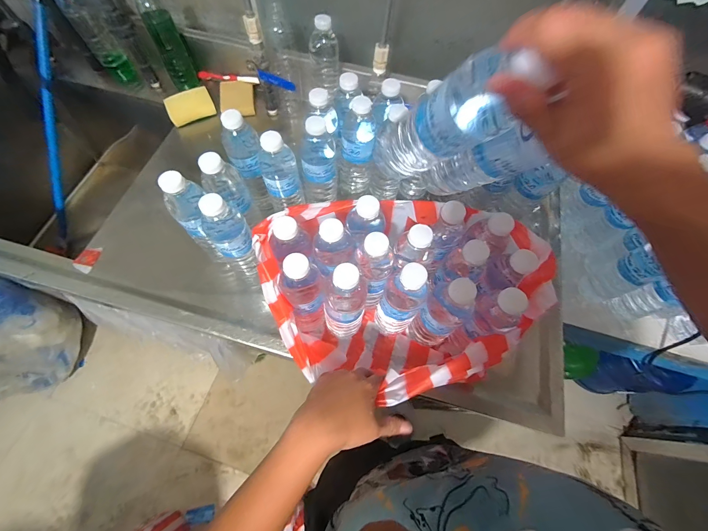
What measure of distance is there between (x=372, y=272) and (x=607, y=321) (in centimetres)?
51.7

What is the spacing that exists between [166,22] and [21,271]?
569 mm

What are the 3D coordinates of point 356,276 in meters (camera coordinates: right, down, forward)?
(0.003, 0.014, 0.368)

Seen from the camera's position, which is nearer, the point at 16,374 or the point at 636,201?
the point at 636,201

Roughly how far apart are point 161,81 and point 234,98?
0.20 meters

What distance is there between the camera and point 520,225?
400 mm

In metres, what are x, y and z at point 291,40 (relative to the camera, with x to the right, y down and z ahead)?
(-0.129, -0.462, 0.627)

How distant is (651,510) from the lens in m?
1.09

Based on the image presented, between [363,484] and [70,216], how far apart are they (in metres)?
1.23

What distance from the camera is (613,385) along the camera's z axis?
1.18 m

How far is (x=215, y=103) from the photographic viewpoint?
2.344ft

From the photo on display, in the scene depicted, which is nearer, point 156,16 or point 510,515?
point 510,515

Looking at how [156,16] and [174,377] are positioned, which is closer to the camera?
[156,16]

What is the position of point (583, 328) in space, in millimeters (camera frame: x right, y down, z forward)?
(461, 127, 611)

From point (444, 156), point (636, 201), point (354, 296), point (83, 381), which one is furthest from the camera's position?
point (83, 381)

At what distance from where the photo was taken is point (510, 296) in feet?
1.19

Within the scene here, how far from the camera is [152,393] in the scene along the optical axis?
1229 mm

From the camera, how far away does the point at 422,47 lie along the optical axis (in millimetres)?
671

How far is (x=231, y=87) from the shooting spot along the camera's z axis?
73.5cm

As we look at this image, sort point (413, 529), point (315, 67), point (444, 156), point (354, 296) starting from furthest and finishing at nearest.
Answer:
point (315, 67) > point (444, 156) > point (354, 296) > point (413, 529)

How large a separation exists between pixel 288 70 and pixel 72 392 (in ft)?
4.80

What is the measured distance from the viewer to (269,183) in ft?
1.66

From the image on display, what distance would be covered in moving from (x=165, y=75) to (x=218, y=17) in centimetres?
20.0
